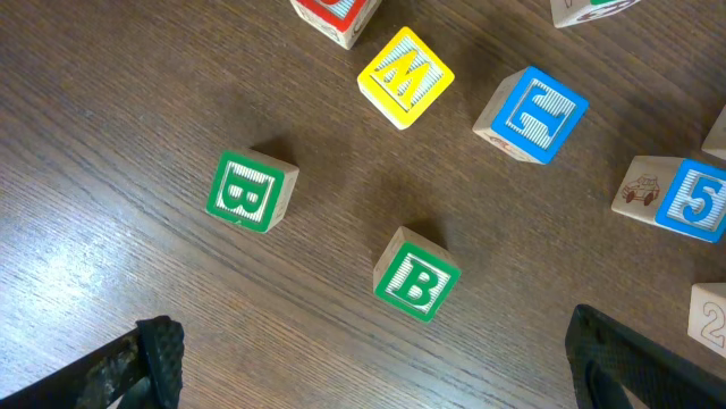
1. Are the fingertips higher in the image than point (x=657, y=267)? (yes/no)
no
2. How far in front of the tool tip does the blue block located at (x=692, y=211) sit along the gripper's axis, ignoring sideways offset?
6.9cm
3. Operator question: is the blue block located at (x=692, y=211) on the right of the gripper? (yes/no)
yes
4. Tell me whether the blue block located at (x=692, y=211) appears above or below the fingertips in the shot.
above
